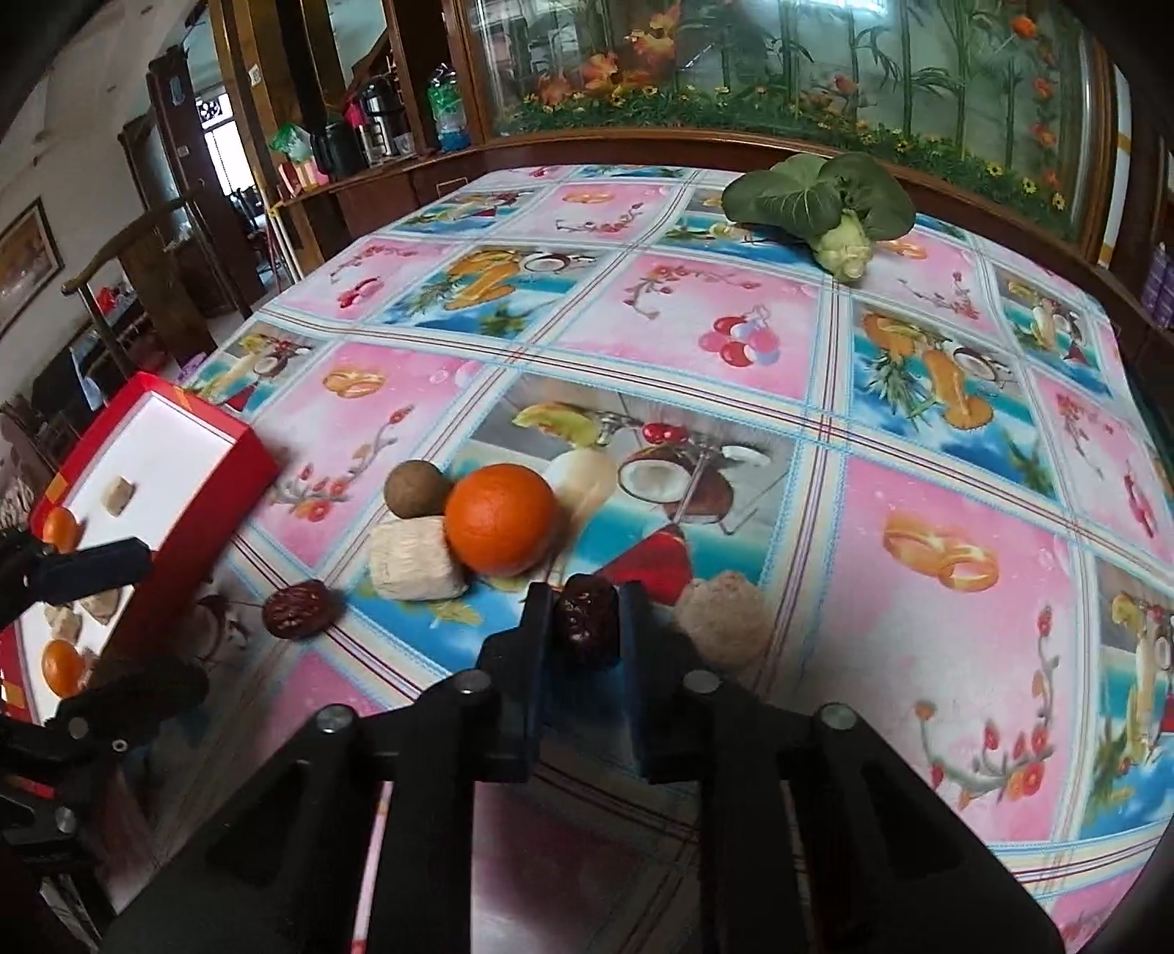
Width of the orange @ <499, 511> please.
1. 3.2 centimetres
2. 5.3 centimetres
1
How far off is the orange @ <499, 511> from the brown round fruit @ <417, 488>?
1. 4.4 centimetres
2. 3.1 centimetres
1
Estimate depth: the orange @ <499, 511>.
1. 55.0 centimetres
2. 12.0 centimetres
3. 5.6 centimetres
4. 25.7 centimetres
2
